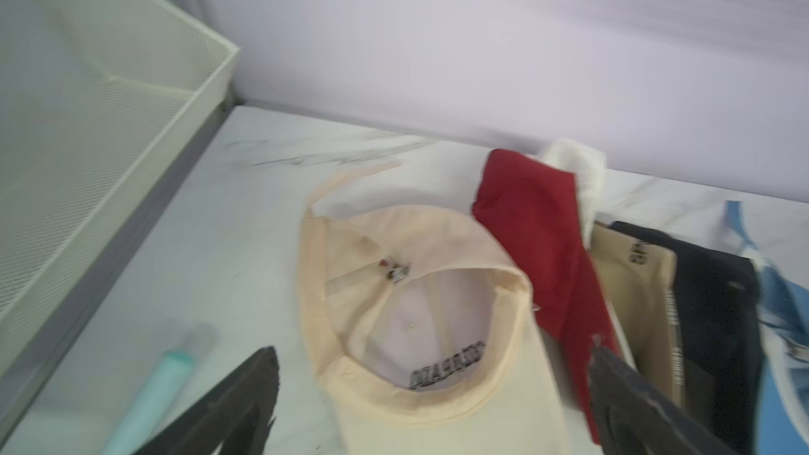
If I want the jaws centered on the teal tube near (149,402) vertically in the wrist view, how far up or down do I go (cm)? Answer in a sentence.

In the gripper's own frame, the teal tube near (149,402)'s up/down displacement from the approach line is 14.7 centimetres down.

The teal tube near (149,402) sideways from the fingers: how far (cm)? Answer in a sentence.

The side-to-side move that centers the gripper on the teal tube near (149,402) is 21.3 centimetres left.

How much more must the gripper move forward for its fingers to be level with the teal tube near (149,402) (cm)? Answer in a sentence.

For the fingertips to be even with the teal tube near (149,402), the arm must advance 7.7 centimetres.

